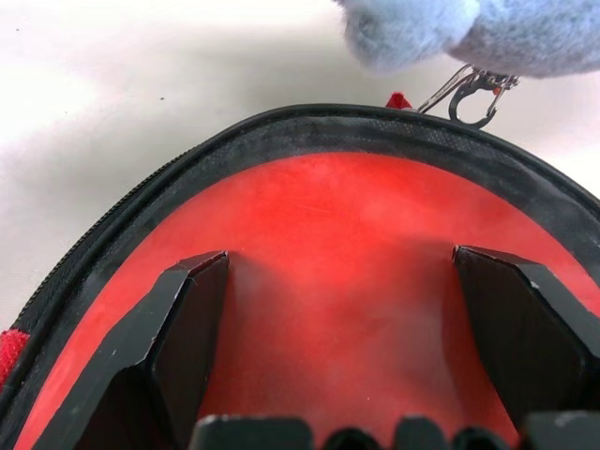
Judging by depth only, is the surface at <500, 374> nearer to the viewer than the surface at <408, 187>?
Yes.
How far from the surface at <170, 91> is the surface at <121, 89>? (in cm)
2.2
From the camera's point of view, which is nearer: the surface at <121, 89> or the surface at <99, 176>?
surface at <99, 176>
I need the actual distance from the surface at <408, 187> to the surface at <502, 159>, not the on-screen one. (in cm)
3.3
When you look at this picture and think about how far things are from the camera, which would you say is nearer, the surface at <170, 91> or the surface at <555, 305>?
surface at <555, 305>
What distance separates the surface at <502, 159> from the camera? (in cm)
12.2
